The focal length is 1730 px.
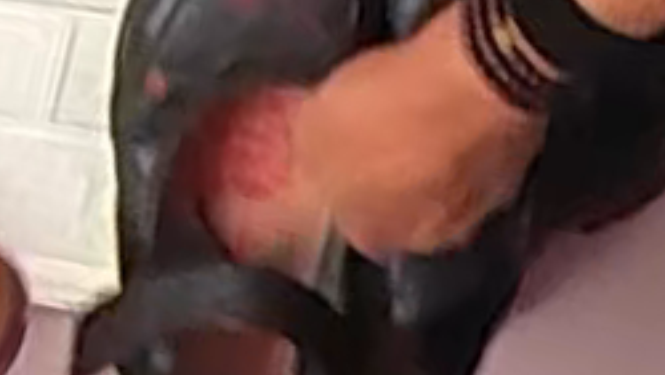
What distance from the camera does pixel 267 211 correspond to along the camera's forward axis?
0.629m

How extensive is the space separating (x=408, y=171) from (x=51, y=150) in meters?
0.505

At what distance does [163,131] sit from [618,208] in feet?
1.497

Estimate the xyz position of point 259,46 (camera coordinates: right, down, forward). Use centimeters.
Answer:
(-2.4, -4.7, 57.5)

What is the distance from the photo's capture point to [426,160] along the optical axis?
0.522 metres

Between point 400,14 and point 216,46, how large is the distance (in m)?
0.063

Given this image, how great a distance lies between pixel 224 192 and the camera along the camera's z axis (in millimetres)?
627

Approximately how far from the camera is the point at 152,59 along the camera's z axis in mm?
591

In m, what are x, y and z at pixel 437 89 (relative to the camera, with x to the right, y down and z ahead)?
(0.031, -0.029, 0.514)

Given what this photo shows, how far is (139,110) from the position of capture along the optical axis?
60.0 cm

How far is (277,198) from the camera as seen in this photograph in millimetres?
628

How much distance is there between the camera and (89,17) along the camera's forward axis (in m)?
1.039

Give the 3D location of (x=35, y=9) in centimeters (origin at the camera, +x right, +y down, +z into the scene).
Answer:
(-17.7, -10.7, 103.9)

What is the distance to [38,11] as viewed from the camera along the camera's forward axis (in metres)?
1.039

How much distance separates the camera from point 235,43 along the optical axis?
22.83 inches
